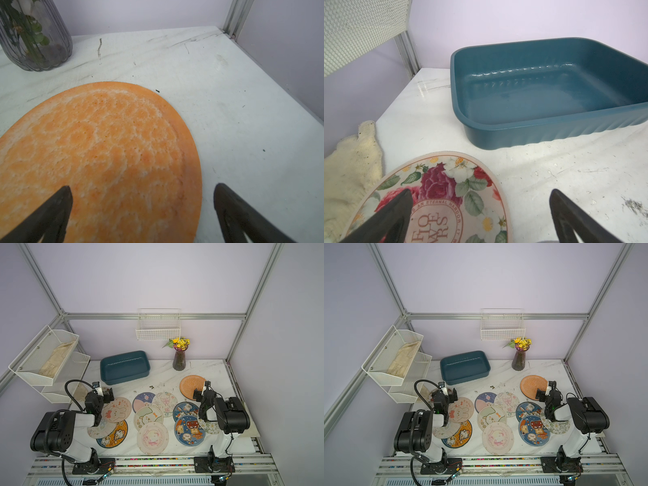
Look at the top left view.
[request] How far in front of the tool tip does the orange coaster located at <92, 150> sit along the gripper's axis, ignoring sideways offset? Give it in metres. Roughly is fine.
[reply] 0.06 m
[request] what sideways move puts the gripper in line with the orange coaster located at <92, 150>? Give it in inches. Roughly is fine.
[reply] left 2 in
